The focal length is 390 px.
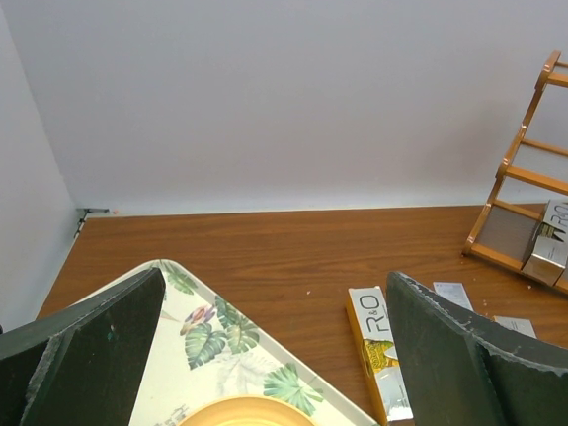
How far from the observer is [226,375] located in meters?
0.471

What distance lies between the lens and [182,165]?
28.25 inches

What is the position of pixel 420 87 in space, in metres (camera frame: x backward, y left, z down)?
(-0.659, -0.236, -0.217)

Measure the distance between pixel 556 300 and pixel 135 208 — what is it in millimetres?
751

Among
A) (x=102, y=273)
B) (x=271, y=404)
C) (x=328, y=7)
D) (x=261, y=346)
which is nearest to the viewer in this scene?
(x=271, y=404)

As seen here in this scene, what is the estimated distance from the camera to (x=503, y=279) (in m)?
0.614

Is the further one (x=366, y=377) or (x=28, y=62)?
(x=28, y=62)

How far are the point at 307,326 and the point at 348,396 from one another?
11.1 cm

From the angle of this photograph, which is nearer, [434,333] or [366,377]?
[434,333]

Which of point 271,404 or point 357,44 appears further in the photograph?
point 357,44

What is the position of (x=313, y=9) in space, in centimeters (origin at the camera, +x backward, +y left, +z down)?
(-57.4, -4.5, -30.4)

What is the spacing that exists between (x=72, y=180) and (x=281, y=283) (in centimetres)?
43.8

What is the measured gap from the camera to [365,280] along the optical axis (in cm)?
61.0

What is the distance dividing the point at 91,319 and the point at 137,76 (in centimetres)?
60.3

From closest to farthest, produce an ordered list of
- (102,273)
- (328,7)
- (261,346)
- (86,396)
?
1. (86,396)
2. (261,346)
3. (328,7)
4. (102,273)

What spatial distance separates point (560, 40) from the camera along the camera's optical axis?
2.049 feet

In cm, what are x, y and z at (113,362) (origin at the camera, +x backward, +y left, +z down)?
(-10.7, 4.8, 4.2)

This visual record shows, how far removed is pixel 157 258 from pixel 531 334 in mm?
559

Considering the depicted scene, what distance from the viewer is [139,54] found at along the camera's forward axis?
0.597 m

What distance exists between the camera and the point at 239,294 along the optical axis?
58.3 centimetres

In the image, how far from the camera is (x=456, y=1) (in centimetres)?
58.0

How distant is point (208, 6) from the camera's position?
56.4 centimetres

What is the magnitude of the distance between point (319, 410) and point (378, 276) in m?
0.245
